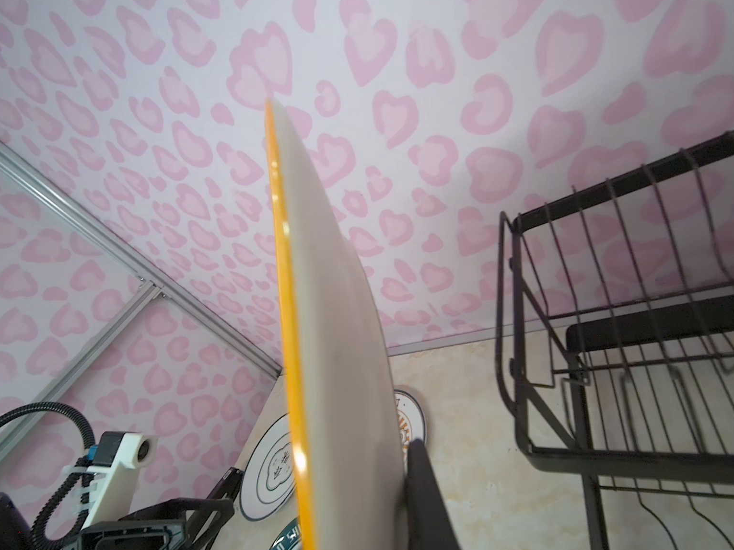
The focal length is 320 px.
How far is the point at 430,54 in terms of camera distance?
0.341m

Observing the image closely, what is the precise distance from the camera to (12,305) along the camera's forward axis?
2.104ft

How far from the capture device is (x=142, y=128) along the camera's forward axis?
0.541 metres

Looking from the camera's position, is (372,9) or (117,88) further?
(117,88)

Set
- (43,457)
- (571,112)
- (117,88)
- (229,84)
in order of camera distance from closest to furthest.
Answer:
(571,112) < (229,84) < (117,88) < (43,457)

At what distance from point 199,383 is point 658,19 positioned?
1.009 metres

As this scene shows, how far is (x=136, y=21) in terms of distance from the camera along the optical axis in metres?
0.429

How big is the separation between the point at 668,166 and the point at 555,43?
0.152 metres

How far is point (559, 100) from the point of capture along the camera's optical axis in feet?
1.073

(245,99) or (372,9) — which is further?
(245,99)

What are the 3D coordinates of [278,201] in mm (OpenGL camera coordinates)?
(-17, 13, -63)

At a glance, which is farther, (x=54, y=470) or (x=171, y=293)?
(x=171, y=293)

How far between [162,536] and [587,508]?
1.259ft

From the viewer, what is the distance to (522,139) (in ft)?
1.190

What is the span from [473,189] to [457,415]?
0.315 m

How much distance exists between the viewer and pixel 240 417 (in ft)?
2.953

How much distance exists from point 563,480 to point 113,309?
904 millimetres

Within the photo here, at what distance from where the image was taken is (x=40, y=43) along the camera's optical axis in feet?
1.626

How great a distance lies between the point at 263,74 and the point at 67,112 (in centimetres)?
41.1

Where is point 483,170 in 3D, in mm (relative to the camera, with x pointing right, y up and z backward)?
(146, 122, -400)

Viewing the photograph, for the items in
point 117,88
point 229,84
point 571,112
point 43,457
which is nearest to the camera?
point 571,112

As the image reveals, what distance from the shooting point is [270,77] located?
41.9cm

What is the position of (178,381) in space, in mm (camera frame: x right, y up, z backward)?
(-470, -248, -813)
